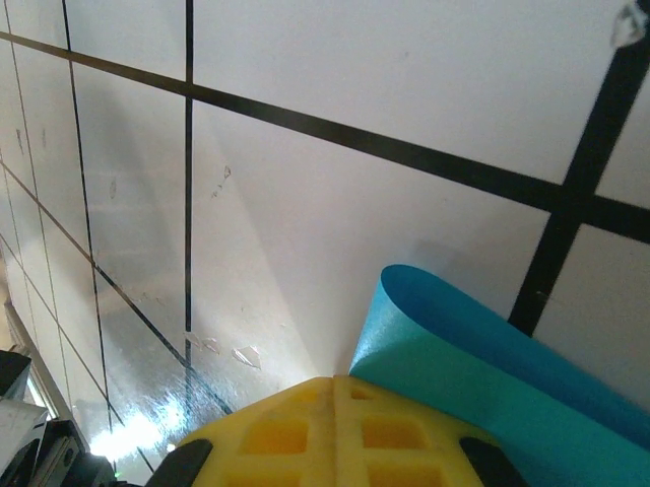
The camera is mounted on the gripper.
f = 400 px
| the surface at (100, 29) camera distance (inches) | 5.7 |
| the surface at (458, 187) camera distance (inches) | 2.5 |
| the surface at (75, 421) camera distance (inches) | 13.9 |
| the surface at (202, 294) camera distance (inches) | 5.2 |
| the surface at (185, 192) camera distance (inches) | 5.0 |
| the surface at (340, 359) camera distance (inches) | 3.6 |
